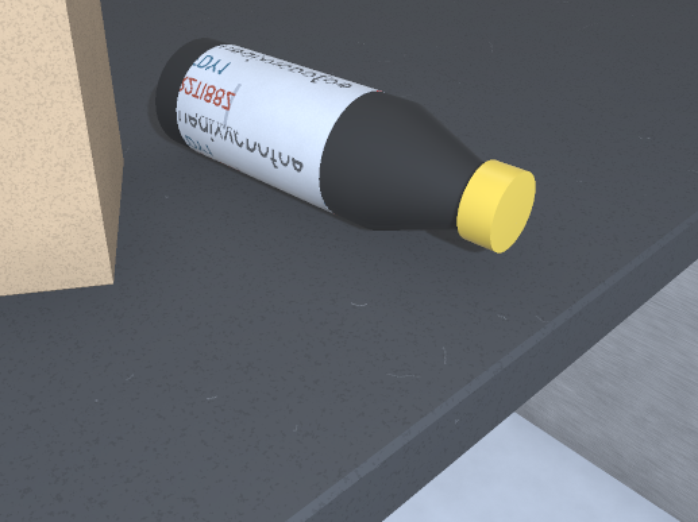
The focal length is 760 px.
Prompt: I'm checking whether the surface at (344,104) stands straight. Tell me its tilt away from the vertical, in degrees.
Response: 69°

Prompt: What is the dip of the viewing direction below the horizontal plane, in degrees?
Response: 35°

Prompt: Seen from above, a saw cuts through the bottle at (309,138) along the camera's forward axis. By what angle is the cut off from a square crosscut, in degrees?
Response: 40°

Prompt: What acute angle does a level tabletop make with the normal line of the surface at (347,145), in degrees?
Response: 36°

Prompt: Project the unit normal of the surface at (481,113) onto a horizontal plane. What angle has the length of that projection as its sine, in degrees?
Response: 0°

